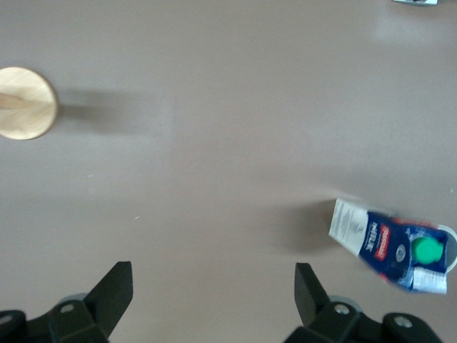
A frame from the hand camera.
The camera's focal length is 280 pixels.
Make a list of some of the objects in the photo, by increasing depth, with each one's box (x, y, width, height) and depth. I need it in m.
1. blue milk carton: [329, 199, 128, 95]; 0.319 m
2. round wooden stand: [0, 67, 58, 73]; 0.480 m

